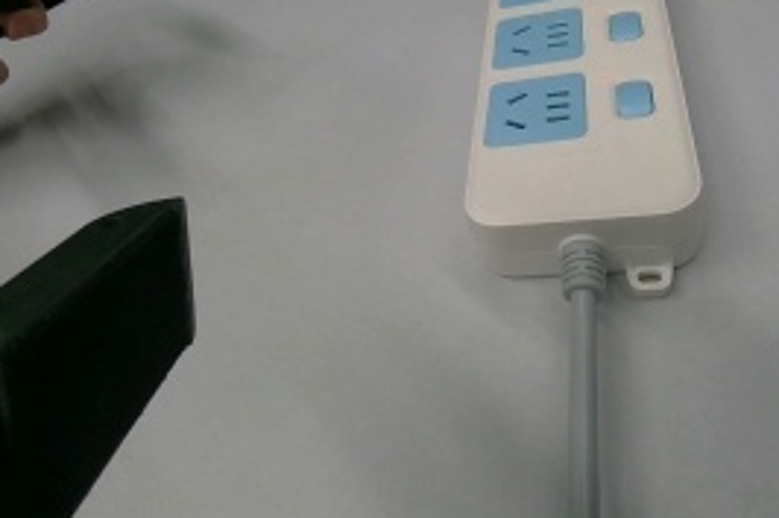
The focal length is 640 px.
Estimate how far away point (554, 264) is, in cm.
19.9
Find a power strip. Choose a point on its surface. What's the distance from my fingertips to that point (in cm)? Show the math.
Where the fingertips would meet: at (474, 209), depth ≈ 11.2 cm
Power strip: at (581, 165), depth ≈ 19.7 cm
Ahead = object depth - fingertip depth = 19.7 - 11.2 = 8.5 cm
Right of the fingertips ≈ 4.0 cm
Down from the fingertips ≈ -0.9 cm
Distance = √(ahead² + right² + down²) = √(8.5² + 4.0² + (-0.9)²) = 9.4 cm
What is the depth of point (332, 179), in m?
0.27
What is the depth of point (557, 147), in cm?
20.4
